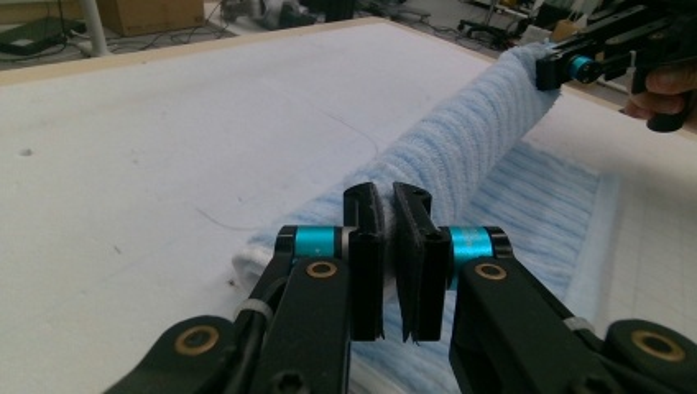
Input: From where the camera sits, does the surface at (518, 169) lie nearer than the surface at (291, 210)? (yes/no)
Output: no
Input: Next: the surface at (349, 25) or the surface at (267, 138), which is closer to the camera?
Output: surface at (267, 138)
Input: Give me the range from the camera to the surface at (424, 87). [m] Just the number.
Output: 0.392
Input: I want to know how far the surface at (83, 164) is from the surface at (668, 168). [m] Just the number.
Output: 0.484
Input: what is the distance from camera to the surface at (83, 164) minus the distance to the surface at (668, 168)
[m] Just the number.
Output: -0.137
